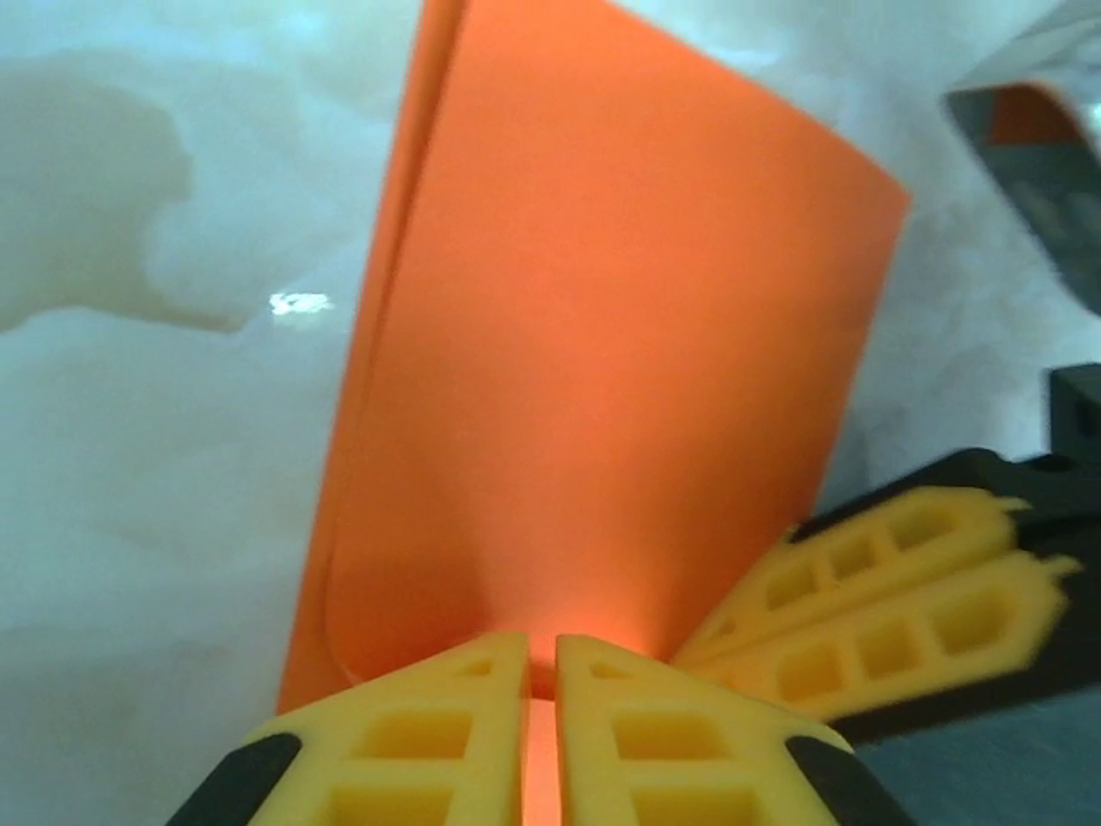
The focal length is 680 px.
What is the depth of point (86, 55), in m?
0.07
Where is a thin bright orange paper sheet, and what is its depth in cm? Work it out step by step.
Location: (632, 257)
Endpoints: (539, 692), (679, 43)
Apparent span = √((679 − 539)² + (692 − 43)²) = 664 px
Physical span ≈ 10.2 cm
Distance from the camera = focal length × physical span / apparent span = 680 × 10.2 / 664 = 10.4 cm
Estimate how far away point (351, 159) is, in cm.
8.1
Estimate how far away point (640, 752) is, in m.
0.07
